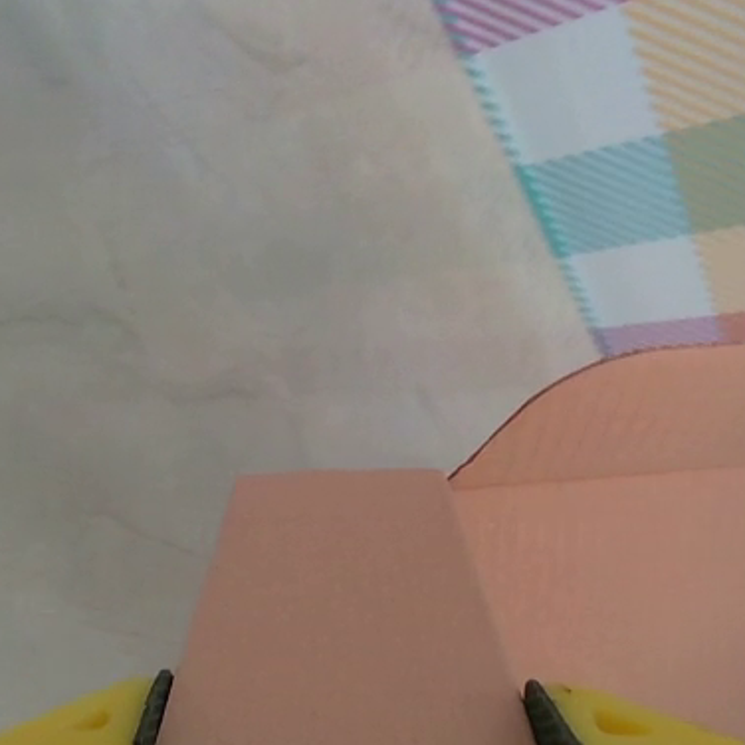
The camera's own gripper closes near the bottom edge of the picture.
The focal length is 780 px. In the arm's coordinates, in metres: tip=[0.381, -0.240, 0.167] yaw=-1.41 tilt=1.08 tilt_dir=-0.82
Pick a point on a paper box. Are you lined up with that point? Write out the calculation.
Paper box: pixel (325, 637)
Going straight down, the gripper lands at: (358, 732)
Error right in the image ≈ -0.004 m
Error up in the image ≈ 0.012 m
Image right, in the arm's axes = (cos(yaw), sin(yaw)) = (cos(-1.41), sin(-1.41)) = (0.160, -0.987)
Image up, in the arm's axes = (-sin(yaw), cos(yaw)) = (0.987, 0.160)
Move = error right · image right + error up · image up = -0.004 · (0.160, -0.987) + 0.012 · (0.987, 0.160) = (0.011, 0.006) m
Target = tip + move = (0.381, -0.240) + (0.011, 0.006) = (0.392, -0.234) m
Distance to move = √(0.011² + 0.006²) = 0.013 m
Lined up (within 0.02 m)? 0.013 < 0.02, so yes
